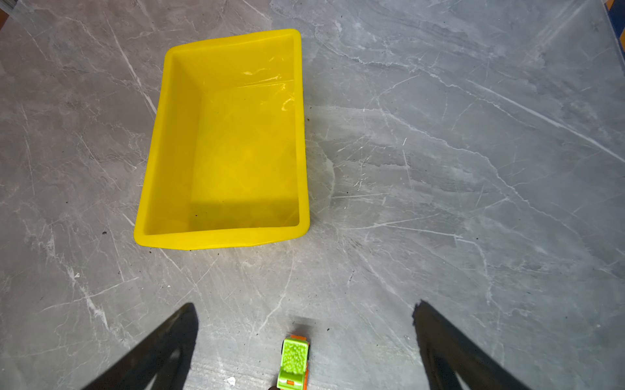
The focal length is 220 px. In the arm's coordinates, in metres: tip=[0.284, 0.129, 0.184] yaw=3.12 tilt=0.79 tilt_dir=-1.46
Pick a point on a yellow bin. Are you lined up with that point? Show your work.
Yellow bin: at (224, 195)
Going straight down, the gripper lands at: (326, 287)
Gap right in the image: about -0.136 m
Gap up in the image: about 0.106 m
Image right, in the arm's axes = (cos(yaw), sin(yaw)) = (cos(3.12), sin(3.12)) = (-1.000, 0.022)
Image up, in the arm's axes = (-sin(yaw), cos(yaw)) = (-0.022, -1.000)
Move = gap right * image right + gap up * image up = -0.136 * (-1.000, 0.022) + 0.106 * (-0.022, -1.000) = (0.134, -0.109) m
Goal = tip + move = (0.284, 0.129) + (0.134, -0.109) = (0.418, 0.020) m
Length of the move = sqrt(0.134^2 + (-0.109)^2) = 0.173 m
Lined up (within 0.02 m)? 0.173 >= 0.02, so no
